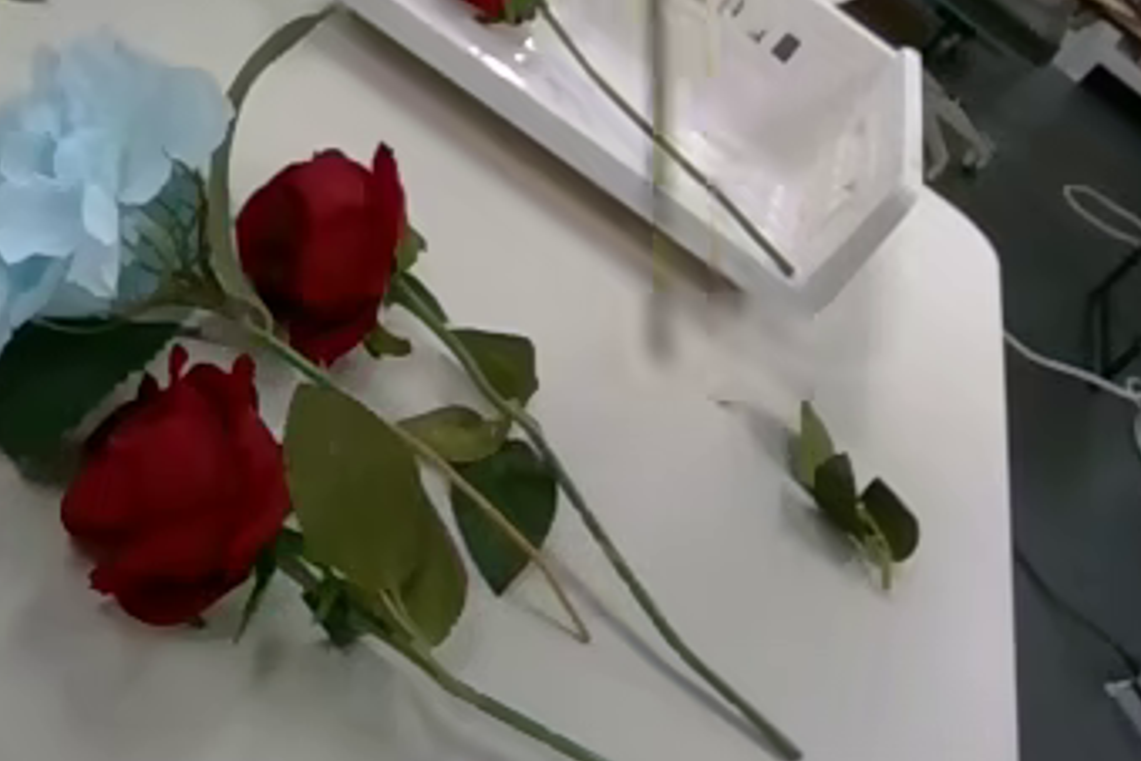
The red rose at column 173, row 503 is roughly seventy millimetres across.
The range from the camera to the blue flower at column 58, row 196 is four hundred four millimetres.
distance from the red rose at column 173, row 503 to the blue flower at column 58, row 196 is roughly one hundred millimetres
